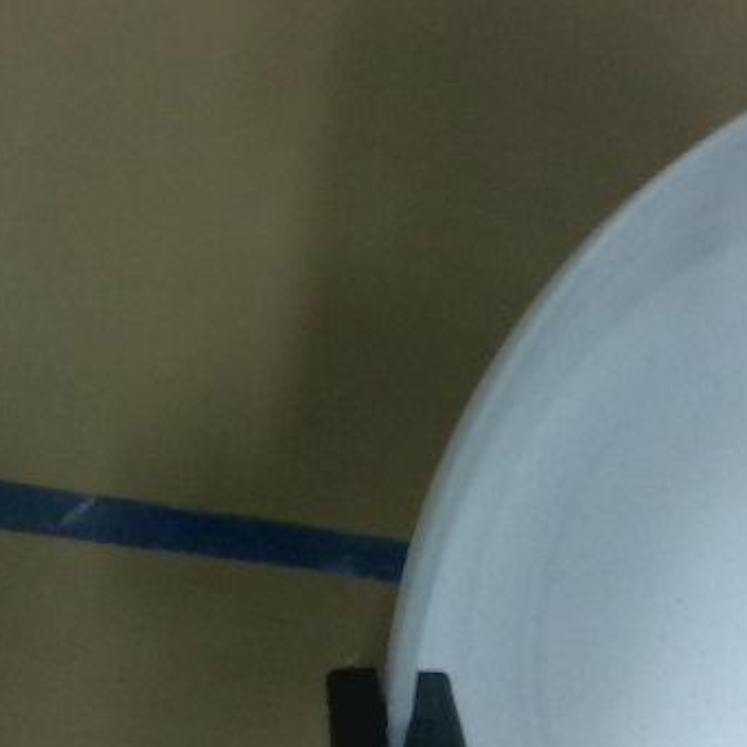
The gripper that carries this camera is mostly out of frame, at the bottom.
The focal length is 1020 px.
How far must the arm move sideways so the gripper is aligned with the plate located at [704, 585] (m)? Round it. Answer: right by 0.07
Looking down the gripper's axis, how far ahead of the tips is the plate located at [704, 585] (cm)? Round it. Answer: 4
